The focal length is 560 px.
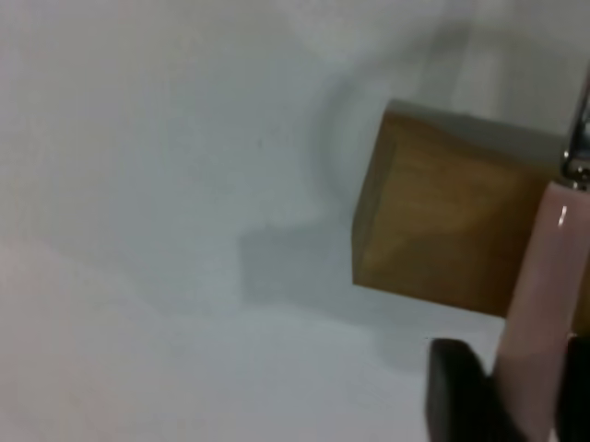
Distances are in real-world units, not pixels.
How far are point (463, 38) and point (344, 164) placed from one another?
0.04 meters

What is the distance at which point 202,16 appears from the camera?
12.6 centimetres

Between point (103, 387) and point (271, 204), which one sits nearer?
point (271, 204)

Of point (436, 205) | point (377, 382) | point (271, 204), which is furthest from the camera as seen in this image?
point (377, 382)

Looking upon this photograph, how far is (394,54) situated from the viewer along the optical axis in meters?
0.13

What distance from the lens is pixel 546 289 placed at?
111 millimetres

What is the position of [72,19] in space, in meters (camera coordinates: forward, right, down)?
(0.129, -0.050, -0.047)

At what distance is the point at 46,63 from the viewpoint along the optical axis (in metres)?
0.13

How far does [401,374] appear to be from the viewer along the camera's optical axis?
0.532 ft

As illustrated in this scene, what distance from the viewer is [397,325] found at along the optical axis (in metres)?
0.16

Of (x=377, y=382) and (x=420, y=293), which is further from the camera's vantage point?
(x=377, y=382)

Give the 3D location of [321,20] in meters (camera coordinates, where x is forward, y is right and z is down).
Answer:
(0.125, 0.007, -0.045)

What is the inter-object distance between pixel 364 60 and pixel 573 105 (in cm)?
4.9

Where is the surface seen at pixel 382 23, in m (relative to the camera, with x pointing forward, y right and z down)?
(0.124, 0.020, -0.044)

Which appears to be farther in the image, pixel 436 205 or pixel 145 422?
pixel 145 422

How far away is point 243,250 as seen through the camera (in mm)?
150

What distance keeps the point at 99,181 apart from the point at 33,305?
4.6 centimetres

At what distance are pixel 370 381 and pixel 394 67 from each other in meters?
0.09

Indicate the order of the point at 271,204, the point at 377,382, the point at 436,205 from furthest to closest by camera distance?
the point at 377,382 > the point at 271,204 > the point at 436,205

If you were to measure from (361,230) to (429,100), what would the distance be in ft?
0.11

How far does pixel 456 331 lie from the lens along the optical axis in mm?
156

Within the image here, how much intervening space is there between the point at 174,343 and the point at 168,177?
0.05 m

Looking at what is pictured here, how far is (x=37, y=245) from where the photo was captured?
154 mm
